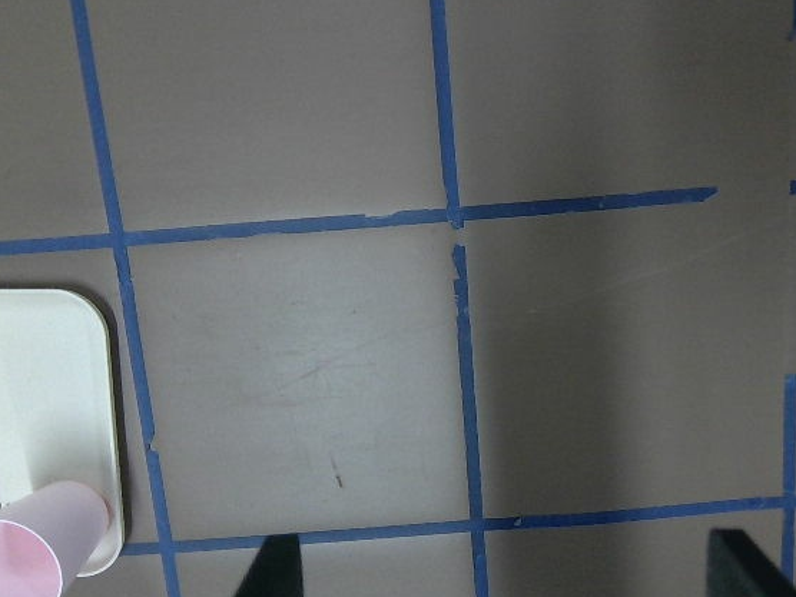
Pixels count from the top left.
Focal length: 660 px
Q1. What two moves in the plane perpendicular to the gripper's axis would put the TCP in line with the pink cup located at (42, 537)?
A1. left 27.4 cm, down 11.8 cm

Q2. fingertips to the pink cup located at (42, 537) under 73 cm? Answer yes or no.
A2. yes

